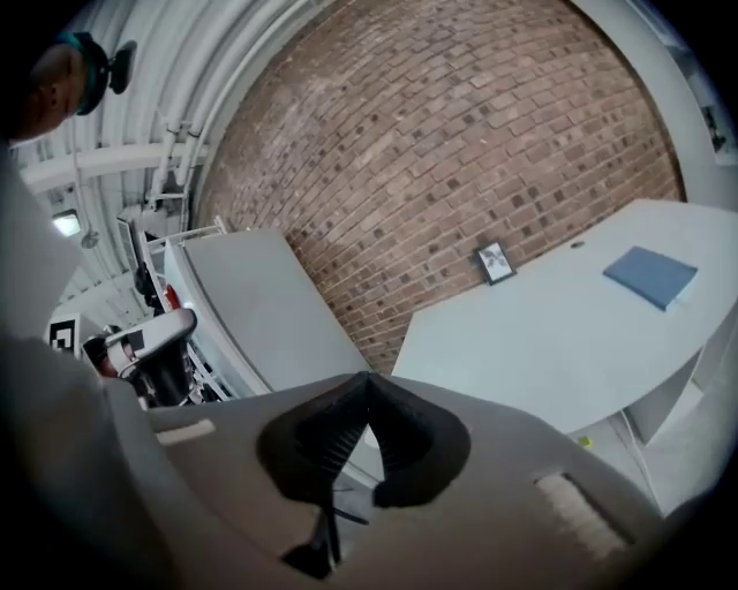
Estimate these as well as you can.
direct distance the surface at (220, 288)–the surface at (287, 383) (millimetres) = 408
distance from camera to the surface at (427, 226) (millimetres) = 637
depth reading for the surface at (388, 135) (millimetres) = 547
